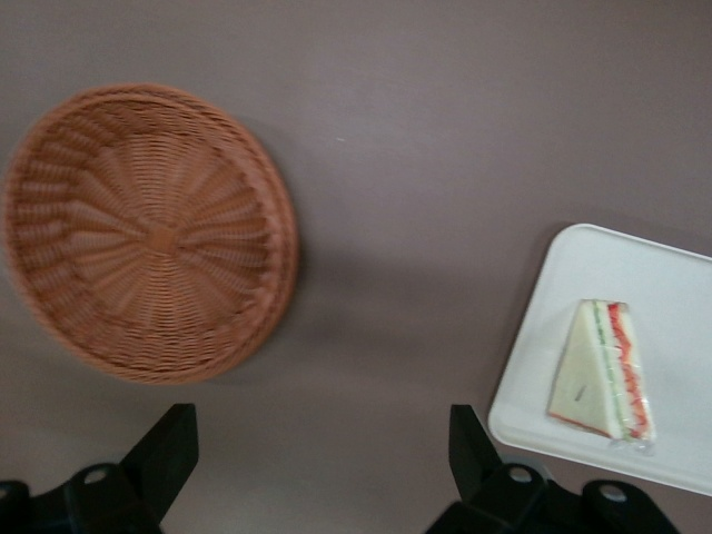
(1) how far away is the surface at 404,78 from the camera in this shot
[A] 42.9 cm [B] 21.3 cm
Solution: A
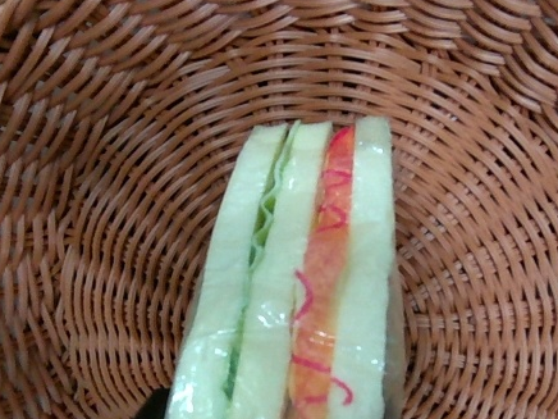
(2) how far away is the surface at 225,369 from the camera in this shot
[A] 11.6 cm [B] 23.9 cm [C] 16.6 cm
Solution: A
